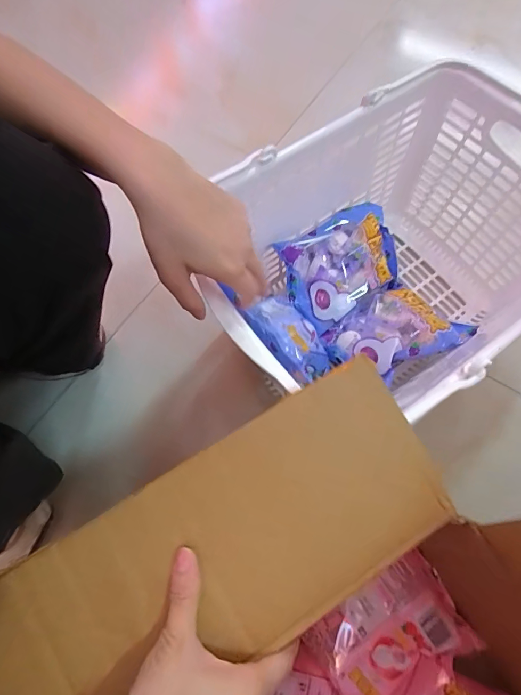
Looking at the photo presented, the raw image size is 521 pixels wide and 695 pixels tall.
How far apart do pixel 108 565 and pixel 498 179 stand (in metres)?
0.597

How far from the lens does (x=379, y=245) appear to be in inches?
21.91

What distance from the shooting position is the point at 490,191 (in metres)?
0.516

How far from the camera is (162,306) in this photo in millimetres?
615

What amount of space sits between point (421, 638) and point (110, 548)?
13.08 inches

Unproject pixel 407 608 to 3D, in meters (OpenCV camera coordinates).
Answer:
(0.155, 0.274, 0.410)

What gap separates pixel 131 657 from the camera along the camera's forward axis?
0.265 meters

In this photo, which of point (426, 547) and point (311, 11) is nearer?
point (426, 547)

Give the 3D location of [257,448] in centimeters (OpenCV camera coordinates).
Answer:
(-0.3, 7.8, 30.2)

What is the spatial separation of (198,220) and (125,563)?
0.250m

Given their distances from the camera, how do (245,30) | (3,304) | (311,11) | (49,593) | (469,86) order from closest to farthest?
(49,593) → (3,304) → (469,86) → (311,11) → (245,30)

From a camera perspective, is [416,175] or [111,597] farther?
[416,175]

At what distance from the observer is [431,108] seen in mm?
505

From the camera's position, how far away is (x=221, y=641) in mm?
270

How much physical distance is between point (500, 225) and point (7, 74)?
567 mm

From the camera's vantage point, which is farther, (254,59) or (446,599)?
(254,59)

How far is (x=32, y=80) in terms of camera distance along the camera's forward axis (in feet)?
0.942

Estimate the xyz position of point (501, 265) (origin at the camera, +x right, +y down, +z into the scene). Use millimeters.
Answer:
(342, -117, 554)

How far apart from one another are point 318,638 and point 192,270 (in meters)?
0.401

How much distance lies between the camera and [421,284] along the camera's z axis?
0.613 metres

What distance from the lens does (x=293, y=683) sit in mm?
400

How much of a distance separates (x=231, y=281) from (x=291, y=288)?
0.815 feet

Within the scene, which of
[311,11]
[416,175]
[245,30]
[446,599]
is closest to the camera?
[446,599]
